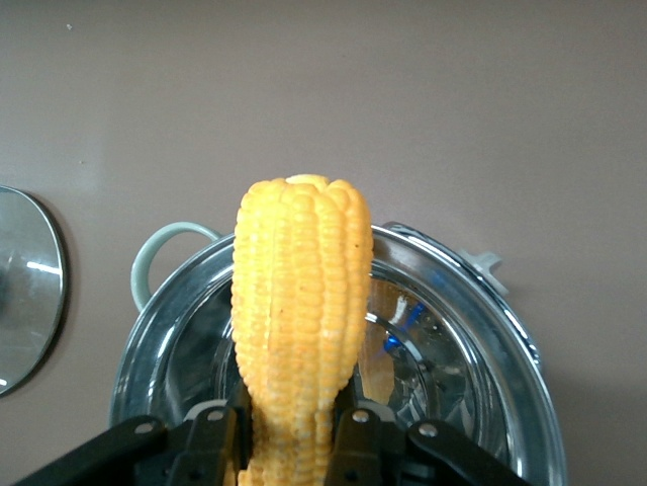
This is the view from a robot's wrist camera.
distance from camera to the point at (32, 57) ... 463 millimeters.
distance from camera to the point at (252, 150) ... 374 millimeters.
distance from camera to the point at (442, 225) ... 322 millimeters.
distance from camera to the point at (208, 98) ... 393 millimeters.
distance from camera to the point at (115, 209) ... 408 millimeters.
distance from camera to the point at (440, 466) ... 96 millimeters.
